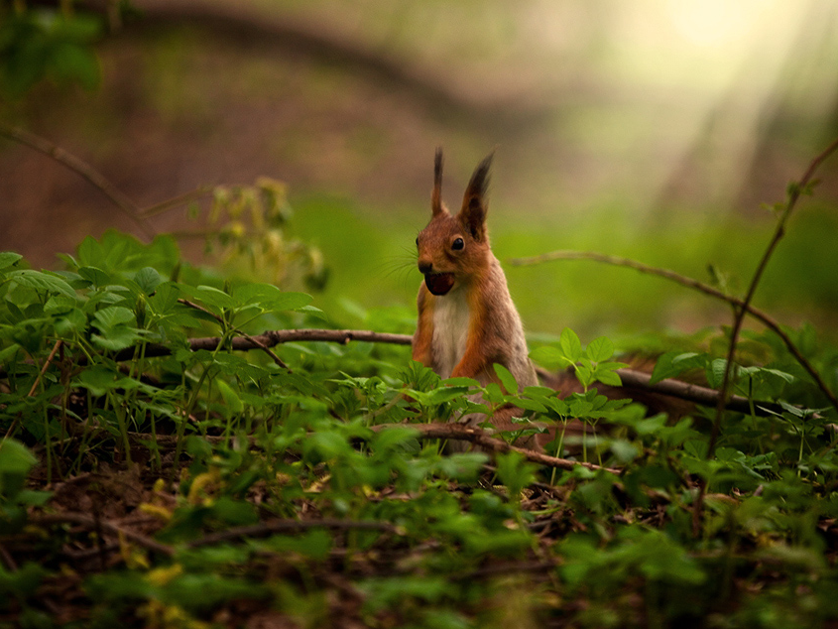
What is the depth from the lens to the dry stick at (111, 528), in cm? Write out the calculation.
Opposite edges: (34, 516), (173, 549)
Actual span across the view ≈ 8.6 cm
Apparent span = √((173 − 34)² + (549 − 516)²) = 143 px
Focal length ≈ 10080 px
Depth = focal length × actual span ÷ apparent span = 10080 × 8.6 ÷ 143 = 606.2 cm
